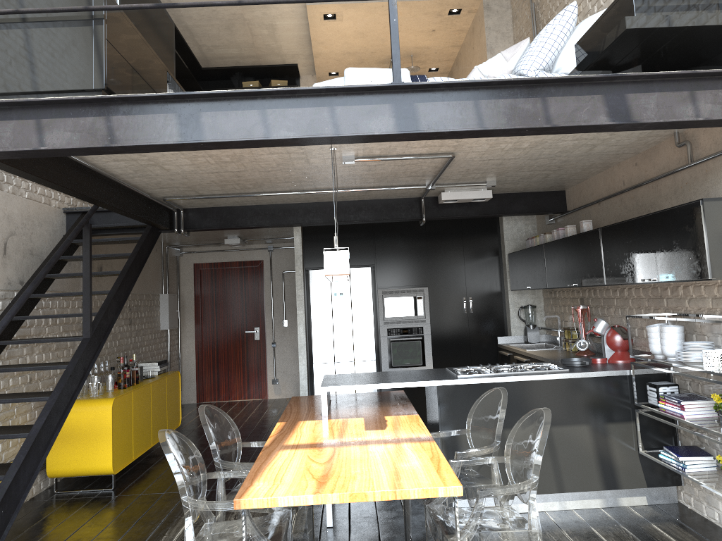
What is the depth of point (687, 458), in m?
3.837
